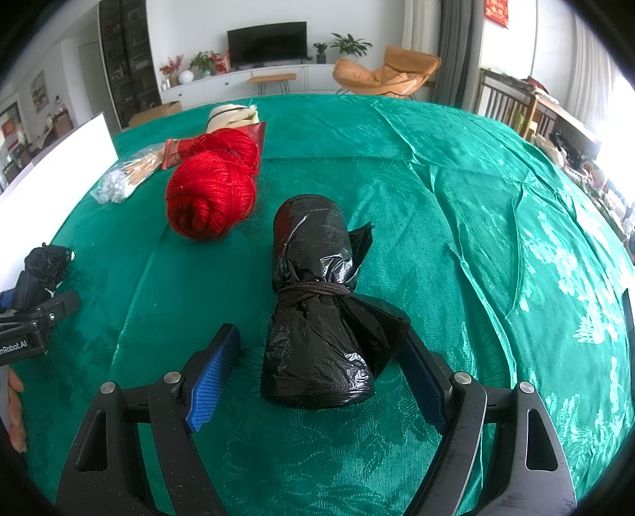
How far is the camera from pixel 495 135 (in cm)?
34.6

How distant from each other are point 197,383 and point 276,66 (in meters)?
2.843

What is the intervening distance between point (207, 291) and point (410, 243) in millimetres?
137

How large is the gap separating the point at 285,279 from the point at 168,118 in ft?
1.875

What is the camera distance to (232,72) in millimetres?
1924

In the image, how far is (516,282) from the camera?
13.3cm

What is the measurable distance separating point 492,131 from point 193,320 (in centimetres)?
60.6

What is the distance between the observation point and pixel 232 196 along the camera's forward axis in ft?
0.460

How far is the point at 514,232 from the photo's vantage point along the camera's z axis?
0.166 metres

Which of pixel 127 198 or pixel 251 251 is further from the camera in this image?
pixel 127 198

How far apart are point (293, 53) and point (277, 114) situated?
8.460 feet

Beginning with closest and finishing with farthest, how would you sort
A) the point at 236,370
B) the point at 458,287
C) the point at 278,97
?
the point at 236,370 < the point at 458,287 < the point at 278,97

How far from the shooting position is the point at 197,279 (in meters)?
0.143

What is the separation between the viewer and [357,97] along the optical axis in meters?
0.425

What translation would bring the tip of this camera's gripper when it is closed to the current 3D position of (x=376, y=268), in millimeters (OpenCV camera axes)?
(36, -33, 16)

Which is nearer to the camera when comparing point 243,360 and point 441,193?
point 243,360

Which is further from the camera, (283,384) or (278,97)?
(278,97)

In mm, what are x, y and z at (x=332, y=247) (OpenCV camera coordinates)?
(8, -7, 113)

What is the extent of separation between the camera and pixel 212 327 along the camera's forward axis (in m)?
0.122

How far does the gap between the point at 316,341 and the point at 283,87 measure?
2784 millimetres

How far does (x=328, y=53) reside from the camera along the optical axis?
191.3cm

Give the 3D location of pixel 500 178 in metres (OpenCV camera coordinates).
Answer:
(0.234, -0.107, 0.228)

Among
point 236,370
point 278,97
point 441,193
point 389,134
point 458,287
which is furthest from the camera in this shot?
point 278,97

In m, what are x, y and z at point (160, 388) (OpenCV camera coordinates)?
(-0.050, 0.041, 0.061)

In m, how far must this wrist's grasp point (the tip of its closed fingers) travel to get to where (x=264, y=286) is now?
0.039

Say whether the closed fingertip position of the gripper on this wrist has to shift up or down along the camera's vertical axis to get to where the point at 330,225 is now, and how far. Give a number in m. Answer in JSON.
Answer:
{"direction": "up", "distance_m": 0.056}

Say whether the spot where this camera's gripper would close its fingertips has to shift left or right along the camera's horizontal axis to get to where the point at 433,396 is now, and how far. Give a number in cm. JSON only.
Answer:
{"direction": "right", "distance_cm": 3.8}
